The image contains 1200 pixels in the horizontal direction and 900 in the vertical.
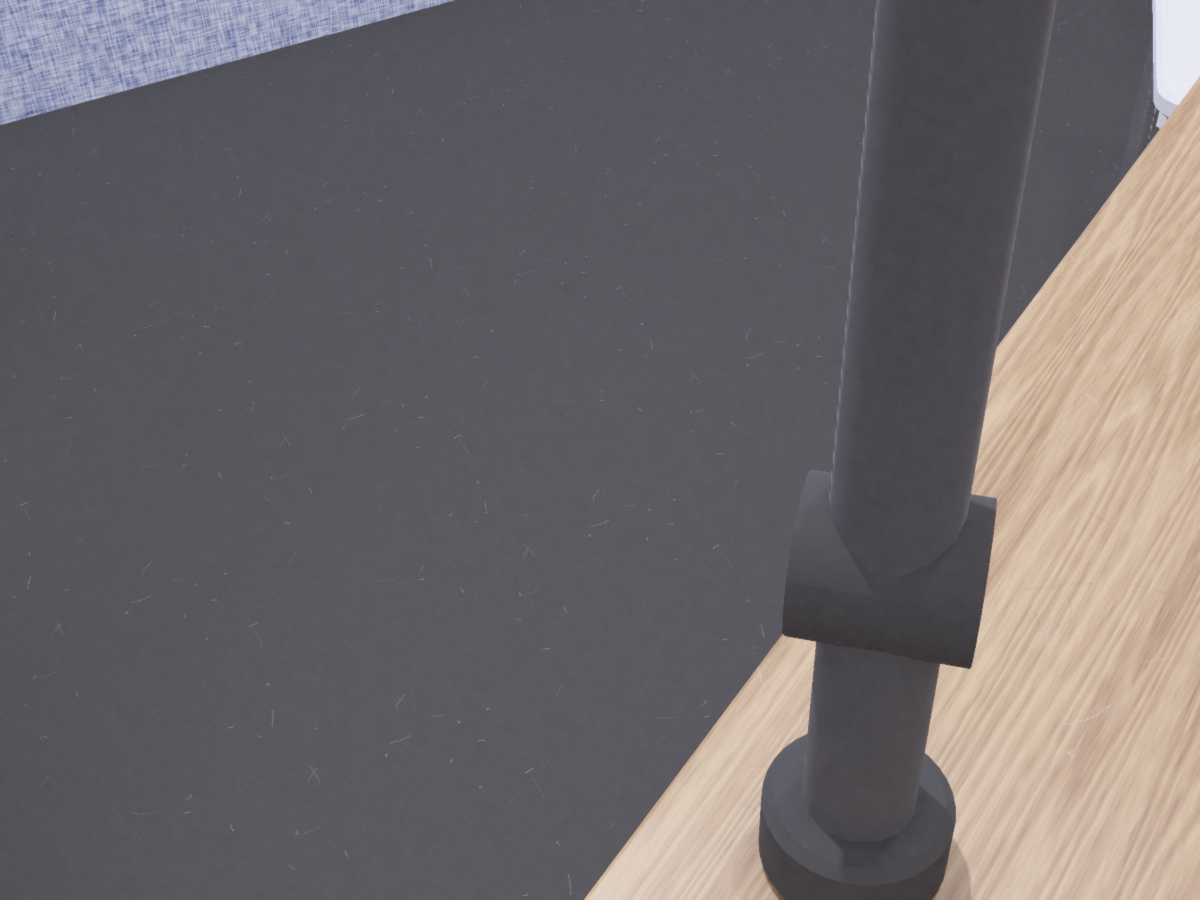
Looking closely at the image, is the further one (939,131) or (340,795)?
(340,795)

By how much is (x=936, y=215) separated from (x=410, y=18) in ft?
9.082

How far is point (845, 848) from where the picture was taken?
0.531m

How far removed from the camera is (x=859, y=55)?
2.823 m

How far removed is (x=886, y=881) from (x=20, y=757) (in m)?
1.370

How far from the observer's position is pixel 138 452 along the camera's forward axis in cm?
204.8

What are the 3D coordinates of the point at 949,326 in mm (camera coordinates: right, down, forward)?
(88, -31, 390)

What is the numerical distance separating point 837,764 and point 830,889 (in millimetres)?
51

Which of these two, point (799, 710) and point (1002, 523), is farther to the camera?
point (1002, 523)

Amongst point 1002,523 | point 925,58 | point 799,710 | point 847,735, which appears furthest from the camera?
point 1002,523

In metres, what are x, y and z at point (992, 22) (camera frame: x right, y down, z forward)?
(0.085, -0.093, 0.337)

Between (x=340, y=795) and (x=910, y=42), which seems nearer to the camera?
(x=910, y=42)

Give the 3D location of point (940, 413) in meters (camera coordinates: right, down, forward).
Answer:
(0.089, -0.010, 0.408)

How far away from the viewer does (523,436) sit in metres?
2.050

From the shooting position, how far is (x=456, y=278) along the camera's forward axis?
232.8 centimetres

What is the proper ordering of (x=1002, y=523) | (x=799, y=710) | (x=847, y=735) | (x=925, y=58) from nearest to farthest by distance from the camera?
1. (x=925, y=58)
2. (x=847, y=735)
3. (x=799, y=710)
4. (x=1002, y=523)

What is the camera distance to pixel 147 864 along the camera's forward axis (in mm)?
1568

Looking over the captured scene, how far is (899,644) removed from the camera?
457mm

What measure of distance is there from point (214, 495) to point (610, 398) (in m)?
0.536

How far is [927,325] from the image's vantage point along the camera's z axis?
0.390m

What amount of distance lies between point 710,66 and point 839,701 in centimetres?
244.6

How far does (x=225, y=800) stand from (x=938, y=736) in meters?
1.170

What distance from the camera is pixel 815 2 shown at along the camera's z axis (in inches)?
117.75
